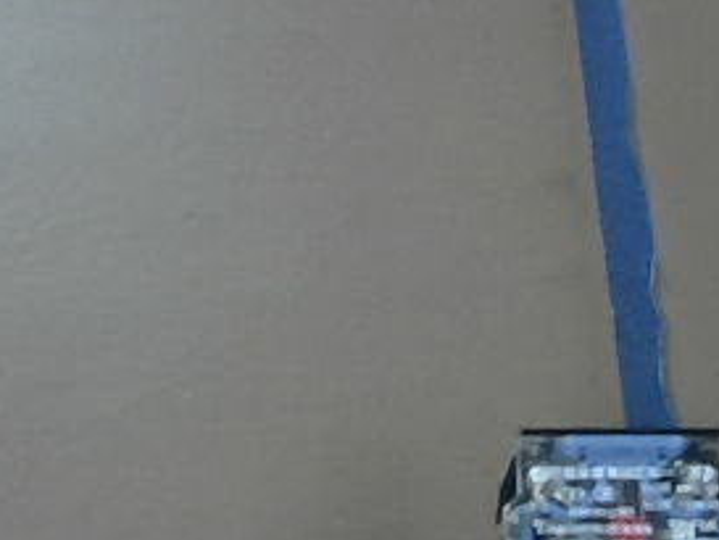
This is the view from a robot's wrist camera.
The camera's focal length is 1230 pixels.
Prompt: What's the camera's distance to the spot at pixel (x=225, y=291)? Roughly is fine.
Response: 234 millimeters

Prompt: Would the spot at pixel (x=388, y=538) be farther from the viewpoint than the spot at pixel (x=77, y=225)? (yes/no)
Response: no

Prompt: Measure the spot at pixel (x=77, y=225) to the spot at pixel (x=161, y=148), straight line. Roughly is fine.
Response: 23 millimeters

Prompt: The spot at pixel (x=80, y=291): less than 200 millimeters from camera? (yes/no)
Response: no

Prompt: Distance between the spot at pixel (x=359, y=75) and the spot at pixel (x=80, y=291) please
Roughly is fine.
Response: 71 millimeters

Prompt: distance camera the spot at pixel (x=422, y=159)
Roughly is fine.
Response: 245 millimeters

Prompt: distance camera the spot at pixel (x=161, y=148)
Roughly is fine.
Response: 249 millimeters

